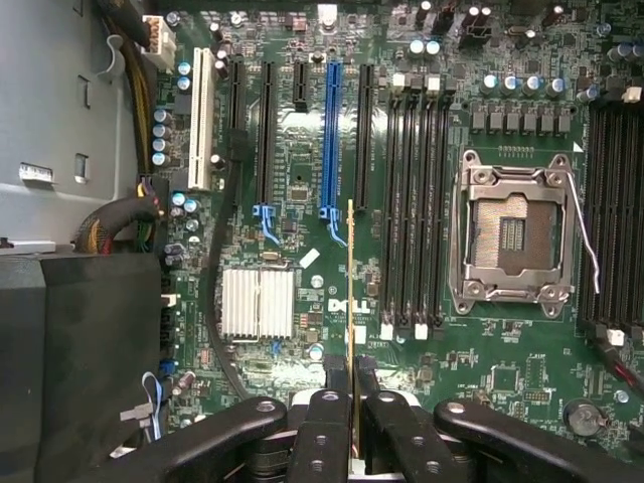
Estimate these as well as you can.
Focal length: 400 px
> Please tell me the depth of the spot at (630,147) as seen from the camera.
0.243 m
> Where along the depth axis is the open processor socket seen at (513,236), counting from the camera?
0.248 m
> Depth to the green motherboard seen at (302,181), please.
0.254 m
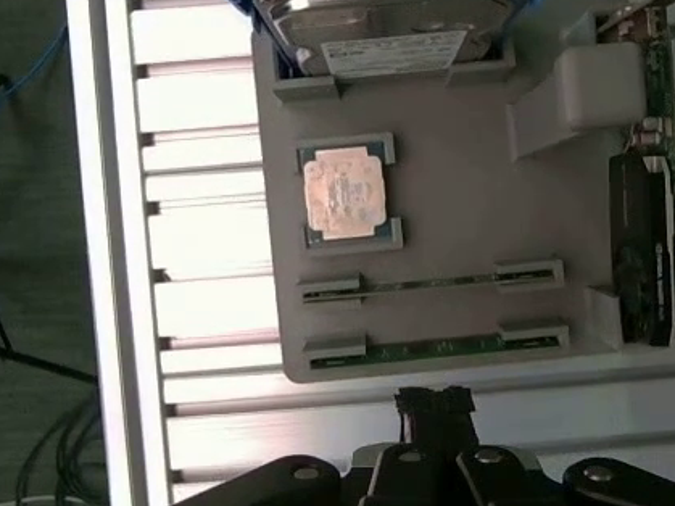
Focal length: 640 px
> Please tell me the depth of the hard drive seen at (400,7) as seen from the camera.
0.224 m
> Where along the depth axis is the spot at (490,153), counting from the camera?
0.353 m
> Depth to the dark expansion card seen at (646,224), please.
0.282 m
